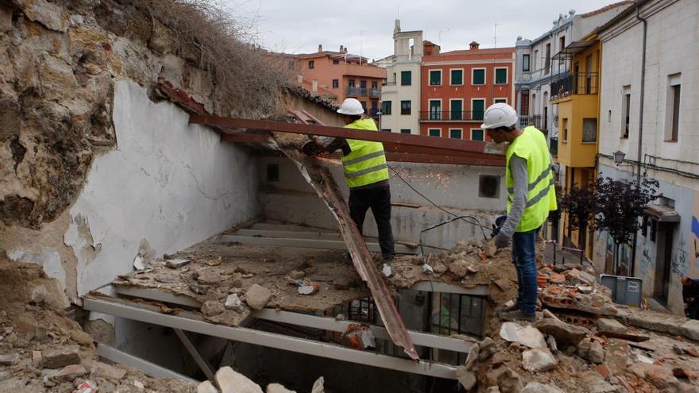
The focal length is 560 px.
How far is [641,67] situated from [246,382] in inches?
663

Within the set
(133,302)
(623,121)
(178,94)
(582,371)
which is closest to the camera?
(582,371)

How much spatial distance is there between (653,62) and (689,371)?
567 inches

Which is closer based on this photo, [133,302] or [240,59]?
[133,302]

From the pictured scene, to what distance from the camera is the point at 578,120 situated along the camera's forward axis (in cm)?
2131

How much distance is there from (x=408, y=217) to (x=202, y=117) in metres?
2.76

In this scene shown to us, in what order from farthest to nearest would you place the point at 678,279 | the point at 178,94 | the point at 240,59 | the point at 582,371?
the point at 678,279, the point at 240,59, the point at 178,94, the point at 582,371

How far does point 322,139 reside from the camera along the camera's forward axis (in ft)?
20.1

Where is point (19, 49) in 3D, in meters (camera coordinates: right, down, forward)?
(-2.49, -1.11, 4.21)

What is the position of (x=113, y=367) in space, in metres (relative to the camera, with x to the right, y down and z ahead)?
(-1.62, 1.18, 3.82)

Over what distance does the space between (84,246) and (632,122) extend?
16.9 m

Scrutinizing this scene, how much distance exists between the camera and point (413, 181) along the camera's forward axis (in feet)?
23.1

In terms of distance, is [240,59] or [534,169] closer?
[534,169]

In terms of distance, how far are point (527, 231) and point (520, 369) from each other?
108 cm

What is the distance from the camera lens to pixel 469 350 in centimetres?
427

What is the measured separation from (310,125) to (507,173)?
2111 mm

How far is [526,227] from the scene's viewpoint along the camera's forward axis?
14.5 ft

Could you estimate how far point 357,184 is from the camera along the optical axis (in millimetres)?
5836

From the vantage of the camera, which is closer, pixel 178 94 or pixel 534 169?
pixel 534 169

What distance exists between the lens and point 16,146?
165 inches

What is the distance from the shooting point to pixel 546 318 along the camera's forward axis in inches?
175

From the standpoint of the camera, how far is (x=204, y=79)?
6742mm

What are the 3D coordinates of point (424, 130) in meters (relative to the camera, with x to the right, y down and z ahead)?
(5.68, -4.99, 42.16)
